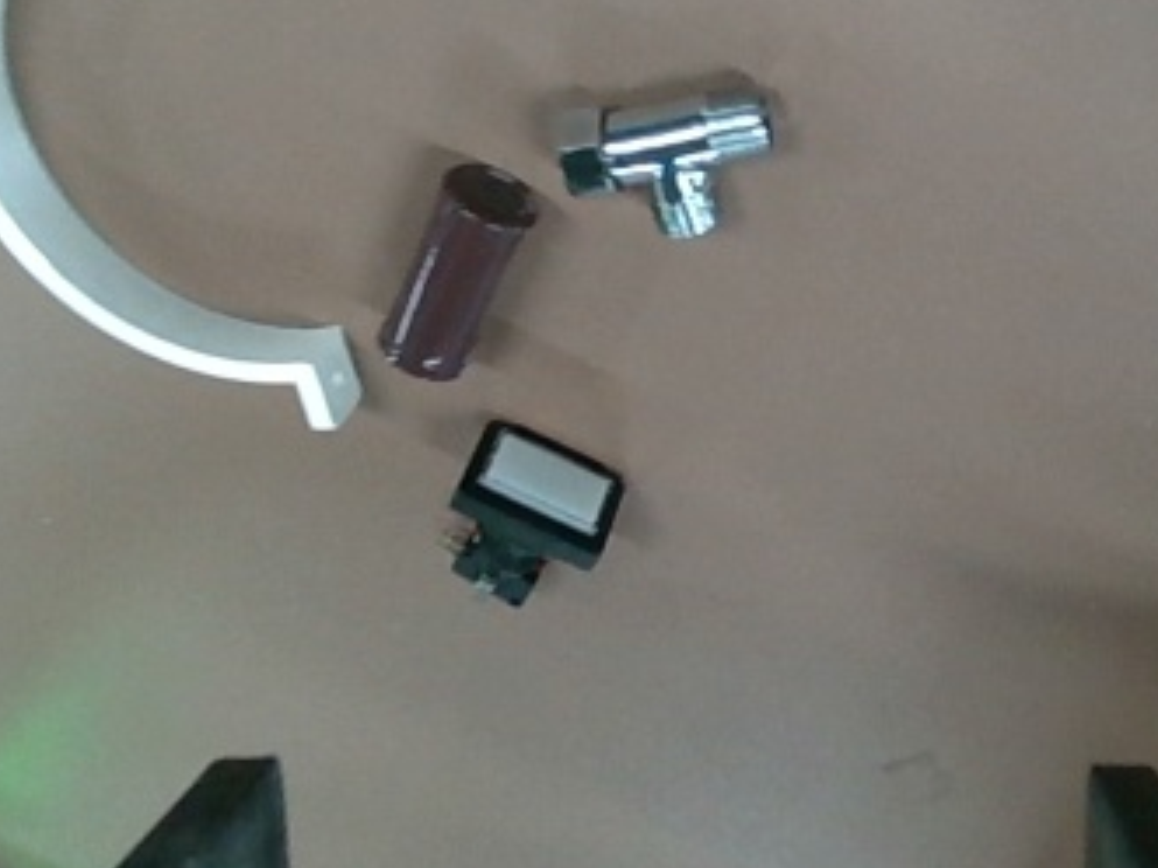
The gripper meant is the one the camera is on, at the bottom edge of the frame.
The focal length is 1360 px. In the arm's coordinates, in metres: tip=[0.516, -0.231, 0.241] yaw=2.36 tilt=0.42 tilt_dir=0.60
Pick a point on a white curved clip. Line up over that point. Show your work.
White curved clip: at (40, 225)
Going straight down, the gripper lands at: (805, 125)
Gap right in the image ≈ -0.231 m
Gap up in the image ≈ -0.031 m
Image right, in the arm's axes = (cos(yaw), sin(yaw)) = (cos(2.36), sin(2.36)) = (-0.710, 0.704)
Image up, in the arm's axes = (-sin(yaw), cos(yaw)) = (-0.704, -0.710)
Move = gap right · image right + gap up · image up = -0.231 · (-0.710, 0.704) + (-0.031) · (-0.704, -0.710) = (0.186, -0.141) m
Target = tip + move = (0.516, -0.231) + (0.186, -0.141) = (0.702, -0.372) m
Distance to move = √(0.186² + (-0.141)²) = 0.233 m
Already lined up (within 0.02 m)? 0.233 ≥ 0.02, so no
